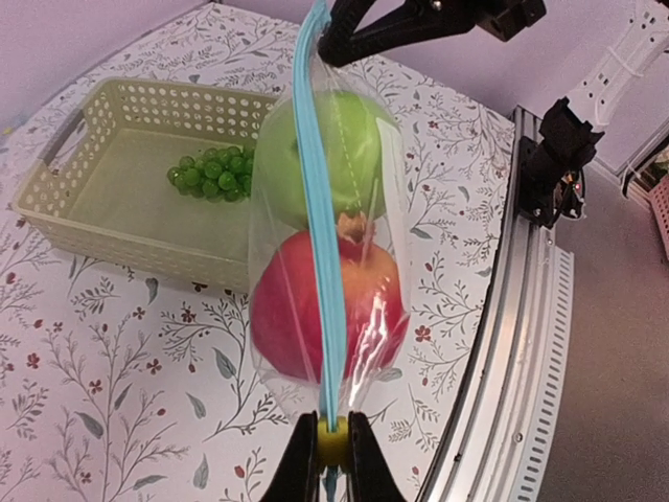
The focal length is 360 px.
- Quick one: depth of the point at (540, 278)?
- 0.409 m
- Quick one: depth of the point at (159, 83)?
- 0.352 m
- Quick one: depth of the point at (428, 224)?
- 0.419 m
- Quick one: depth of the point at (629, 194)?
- 0.577 m
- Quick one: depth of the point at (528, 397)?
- 0.324 m
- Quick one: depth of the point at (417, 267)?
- 0.385 m
